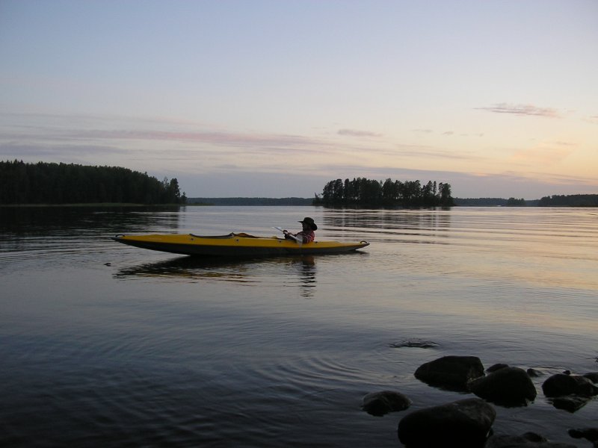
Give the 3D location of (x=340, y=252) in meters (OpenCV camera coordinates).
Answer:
(2.14, 1.45, 27.95)

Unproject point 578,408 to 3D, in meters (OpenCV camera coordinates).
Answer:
(3.67, 2.42, 7.10)

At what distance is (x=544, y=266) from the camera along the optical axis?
23.2 m

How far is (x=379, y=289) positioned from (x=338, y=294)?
5.49 ft

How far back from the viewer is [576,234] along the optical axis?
45656 millimetres

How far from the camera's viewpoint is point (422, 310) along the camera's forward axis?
537 inches

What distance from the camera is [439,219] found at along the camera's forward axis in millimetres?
77750

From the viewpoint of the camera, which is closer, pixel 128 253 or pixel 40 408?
pixel 40 408

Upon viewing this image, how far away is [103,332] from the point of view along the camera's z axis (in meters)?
10.6

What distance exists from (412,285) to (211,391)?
1142cm

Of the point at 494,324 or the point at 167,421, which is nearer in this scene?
the point at 167,421

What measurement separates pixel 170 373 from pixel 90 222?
5096 cm

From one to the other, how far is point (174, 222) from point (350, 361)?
54235mm

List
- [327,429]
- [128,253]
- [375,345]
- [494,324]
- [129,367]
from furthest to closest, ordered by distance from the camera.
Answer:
[128,253], [494,324], [375,345], [129,367], [327,429]

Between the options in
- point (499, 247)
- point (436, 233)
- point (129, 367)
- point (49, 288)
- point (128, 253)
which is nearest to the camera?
point (129, 367)

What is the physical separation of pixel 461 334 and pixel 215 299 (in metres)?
6.63

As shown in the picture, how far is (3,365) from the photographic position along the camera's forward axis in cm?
829

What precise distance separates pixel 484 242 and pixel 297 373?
30.5m

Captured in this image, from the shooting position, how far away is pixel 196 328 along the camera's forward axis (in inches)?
445

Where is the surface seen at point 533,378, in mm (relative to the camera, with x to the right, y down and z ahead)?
(3597, 2370, 8312)

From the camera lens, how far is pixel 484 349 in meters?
10.0

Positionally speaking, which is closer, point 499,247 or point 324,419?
point 324,419

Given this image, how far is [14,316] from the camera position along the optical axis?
11.9 meters
